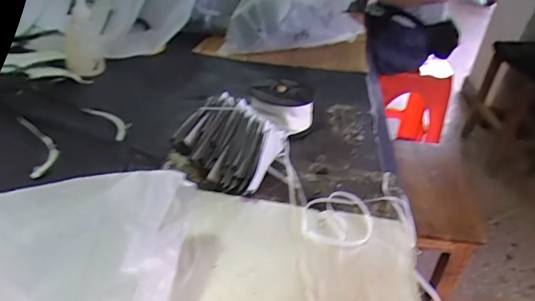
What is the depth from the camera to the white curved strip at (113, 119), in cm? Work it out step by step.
Edges: (81, 110), (127, 132)
Actual size parallel to the image plane ≈ 7.6 cm
Size in the image = √((127 − 81)² + (132 − 110)²) = 51 px
Focal length ≈ 420 px
Depth = focal length × actual size ÷ size in the image = 420 × 7.6 ÷ 51 = 62.6 cm
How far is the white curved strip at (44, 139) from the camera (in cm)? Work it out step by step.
Edges: (22, 116), (35, 179)
Actual size parallel to the image plane ≈ 8.6 cm
Size in the image = √((35 − 22)² + (179 − 116)²) = 64 px
Depth = focal length × actual size ÷ size in the image = 420 × 8.6 ÷ 64 = 56.4 cm
